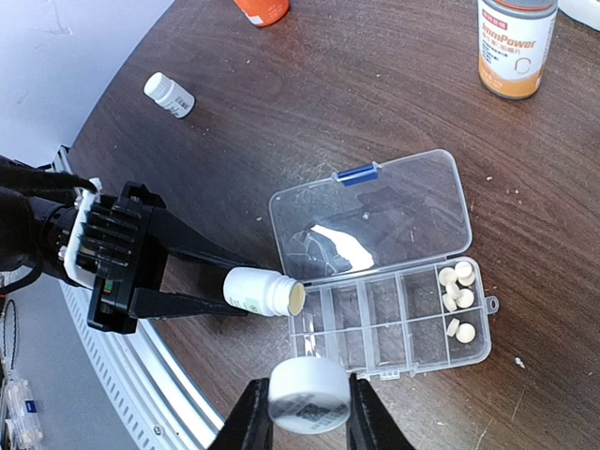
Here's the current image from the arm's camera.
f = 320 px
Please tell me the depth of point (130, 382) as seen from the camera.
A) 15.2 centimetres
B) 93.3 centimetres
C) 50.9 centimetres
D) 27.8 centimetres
D
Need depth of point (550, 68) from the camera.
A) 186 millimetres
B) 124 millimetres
A
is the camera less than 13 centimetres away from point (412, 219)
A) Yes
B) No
B
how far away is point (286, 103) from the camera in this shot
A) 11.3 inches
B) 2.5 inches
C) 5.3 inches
A
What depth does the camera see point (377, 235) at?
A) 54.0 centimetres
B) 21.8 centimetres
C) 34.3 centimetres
B
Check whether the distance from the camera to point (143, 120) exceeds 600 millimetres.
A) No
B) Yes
A
